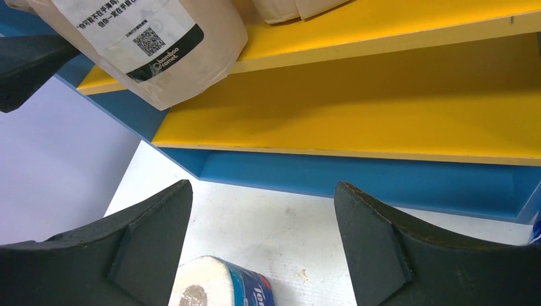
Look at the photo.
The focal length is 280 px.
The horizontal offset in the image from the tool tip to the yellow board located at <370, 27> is 6.6cm to the right.
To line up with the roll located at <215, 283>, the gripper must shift left.
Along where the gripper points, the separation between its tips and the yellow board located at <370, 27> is 8.5cm.
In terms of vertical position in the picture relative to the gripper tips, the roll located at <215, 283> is further down.
